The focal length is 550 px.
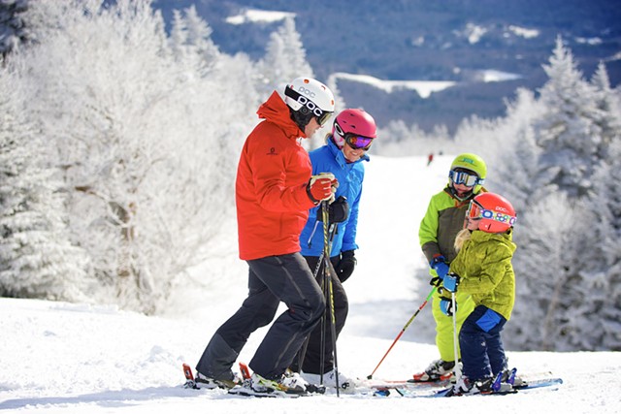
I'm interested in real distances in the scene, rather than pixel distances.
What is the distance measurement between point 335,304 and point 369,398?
2.72 ft

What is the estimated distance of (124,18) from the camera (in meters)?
19.1

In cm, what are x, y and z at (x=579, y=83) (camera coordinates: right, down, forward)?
(1389, -636, 2861)

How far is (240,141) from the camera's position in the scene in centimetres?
3244

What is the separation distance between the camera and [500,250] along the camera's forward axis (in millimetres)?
4406

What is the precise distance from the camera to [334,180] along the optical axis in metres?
3.83

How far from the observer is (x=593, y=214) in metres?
22.7

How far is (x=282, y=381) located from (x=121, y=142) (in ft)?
51.0

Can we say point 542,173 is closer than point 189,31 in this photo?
Yes

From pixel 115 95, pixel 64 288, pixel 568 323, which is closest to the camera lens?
pixel 64 288

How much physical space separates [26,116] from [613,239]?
20.9 m

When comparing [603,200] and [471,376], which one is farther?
[603,200]

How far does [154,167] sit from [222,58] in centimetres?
5356

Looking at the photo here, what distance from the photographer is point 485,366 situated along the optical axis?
441 cm

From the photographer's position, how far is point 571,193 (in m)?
27.0

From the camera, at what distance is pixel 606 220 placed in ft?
69.6

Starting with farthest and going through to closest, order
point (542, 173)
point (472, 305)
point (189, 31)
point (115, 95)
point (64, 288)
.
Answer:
1. point (189, 31)
2. point (542, 173)
3. point (115, 95)
4. point (64, 288)
5. point (472, 305)

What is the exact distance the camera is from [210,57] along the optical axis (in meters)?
54.2

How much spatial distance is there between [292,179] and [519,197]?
23445 mm

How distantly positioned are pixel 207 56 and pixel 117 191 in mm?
39064

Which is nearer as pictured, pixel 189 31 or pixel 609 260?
pixel 609 260

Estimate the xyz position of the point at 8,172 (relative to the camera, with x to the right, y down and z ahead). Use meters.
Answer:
(-7.36, -0.85, 13.51)

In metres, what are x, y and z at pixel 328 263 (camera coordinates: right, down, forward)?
(0.14, 0.43, 4.23)
